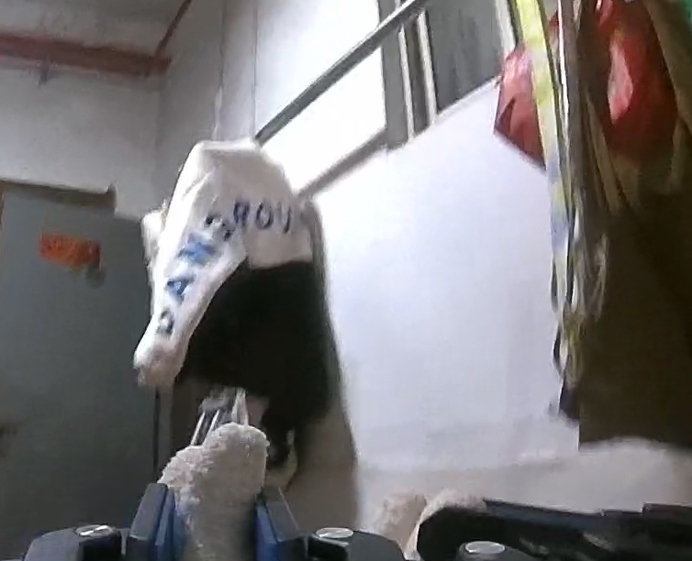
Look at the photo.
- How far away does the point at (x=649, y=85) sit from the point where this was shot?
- 0.755 meters.
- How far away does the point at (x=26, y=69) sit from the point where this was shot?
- 2.987 meters.
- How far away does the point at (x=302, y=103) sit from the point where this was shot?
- 1.564 meters.
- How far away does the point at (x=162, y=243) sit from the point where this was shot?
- 1.484 meters.
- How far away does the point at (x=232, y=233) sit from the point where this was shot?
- 1.510 meters.
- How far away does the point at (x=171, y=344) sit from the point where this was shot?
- 1.356 meters.
